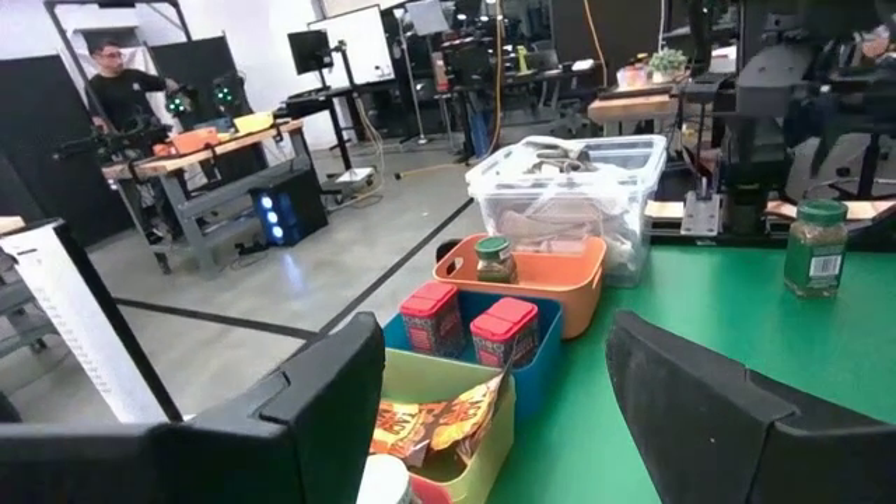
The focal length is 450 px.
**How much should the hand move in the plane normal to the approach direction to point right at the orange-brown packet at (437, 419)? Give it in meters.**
Left by 0.024 m, down by 0.220 m.

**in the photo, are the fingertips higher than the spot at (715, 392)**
Yes.

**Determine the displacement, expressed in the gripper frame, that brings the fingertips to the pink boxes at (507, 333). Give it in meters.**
Right by 0.042 m, down by 0.165 m, forward by 0.291 m.

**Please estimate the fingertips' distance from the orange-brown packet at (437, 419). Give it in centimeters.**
32.3 cm.

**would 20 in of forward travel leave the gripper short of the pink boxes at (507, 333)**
No.

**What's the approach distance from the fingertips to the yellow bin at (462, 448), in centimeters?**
19.4 cm.

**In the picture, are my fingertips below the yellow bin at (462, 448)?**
No.

